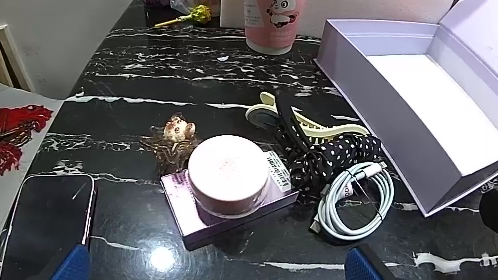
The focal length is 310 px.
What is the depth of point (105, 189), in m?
0.234
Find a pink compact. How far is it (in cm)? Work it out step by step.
Position in the image: (228, 167)
Opposite edges: (228, 135), (228, 217)
Apparent size = 217 - 135 = 82 px
Actual size ≈ 5.3 cm
Depth = focal length * actual size / apparent size = 310 * 5.3 / 82 = 20.0 cm
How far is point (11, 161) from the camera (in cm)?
59.4
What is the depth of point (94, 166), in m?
0.247
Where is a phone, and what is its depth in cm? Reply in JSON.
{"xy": [52, 210], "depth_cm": 21.1}
